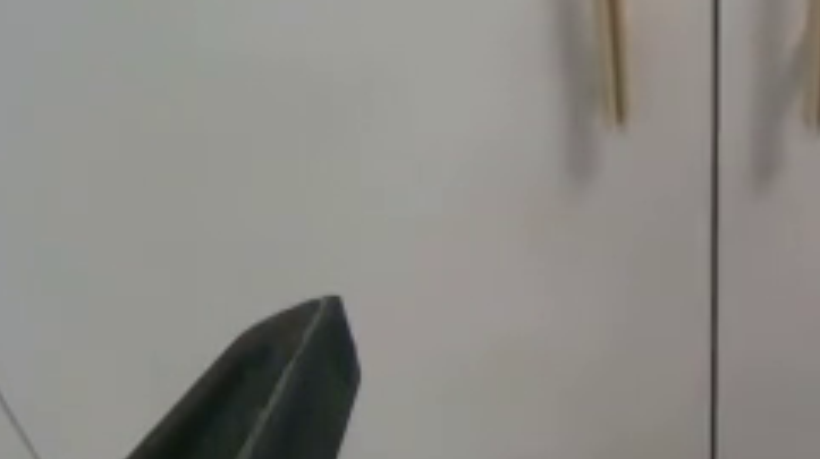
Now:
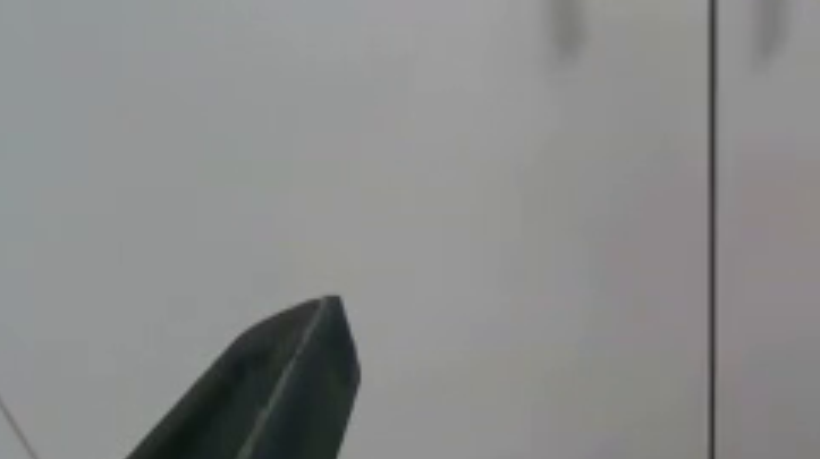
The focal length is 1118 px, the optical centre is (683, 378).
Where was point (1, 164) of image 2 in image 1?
[40, 254]
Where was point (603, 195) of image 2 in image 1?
[611, 290]
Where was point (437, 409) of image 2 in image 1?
out of view
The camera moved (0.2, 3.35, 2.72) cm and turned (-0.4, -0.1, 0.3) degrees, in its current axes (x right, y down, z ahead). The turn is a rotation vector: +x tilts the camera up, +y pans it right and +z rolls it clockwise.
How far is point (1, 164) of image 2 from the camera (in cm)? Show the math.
In image 1: (40, 254)
Lens distortion: small
Corrected for the turn = (40, 254) rotated by (0.4, 0.1, -0.3) degrees = (41, 250)
Shift in y = 250 - 164 = 86 px
Pixels from centre = 250 - 378 = -128 px
Depth = (focal length × move down - pixels from centre × move ahead) / shift = (1118 × 3.35 - (-128) × 2.72) / 86 = (3745.3 - (-348.16)) / 86 = 4093.46 / 86 = 47.6 cm
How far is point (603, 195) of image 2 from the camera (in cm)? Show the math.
In image 1: (611, 290)
Lens distortion: small
Corrected for the turn = (611, 290) rotated by (0.4, 0.1, -0.3) degrees = (612, 283)
Shift in y = 283 - 195 = 88 px
Pixels from centre = 283 - 378 = -95 px
Depth = (focal length × move down - pixels from centre × move ahead) / shift = (1118 × 3.35 - (-95) × 2.72) / 88 = (3745.3 - (-258.4)) / 88 = 4003.7 / 88 = 45.5 cm
